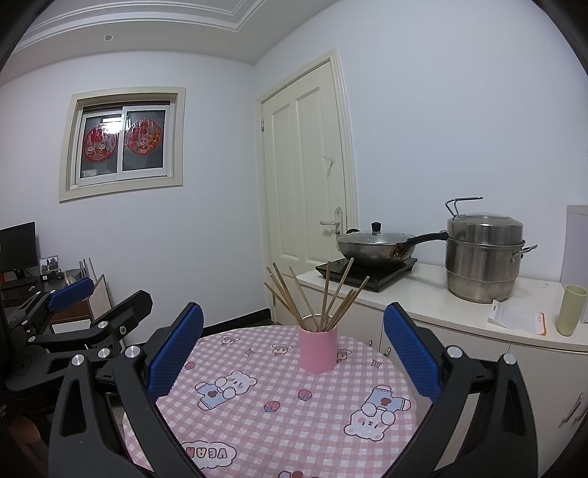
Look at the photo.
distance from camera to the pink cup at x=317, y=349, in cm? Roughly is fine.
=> 41
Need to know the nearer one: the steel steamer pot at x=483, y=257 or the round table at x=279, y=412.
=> round table
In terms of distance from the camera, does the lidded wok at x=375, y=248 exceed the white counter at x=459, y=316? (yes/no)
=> yes
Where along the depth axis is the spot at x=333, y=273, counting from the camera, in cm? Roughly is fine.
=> 79
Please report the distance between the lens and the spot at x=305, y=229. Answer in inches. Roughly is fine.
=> 61
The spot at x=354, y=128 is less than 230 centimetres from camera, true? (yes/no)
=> yes
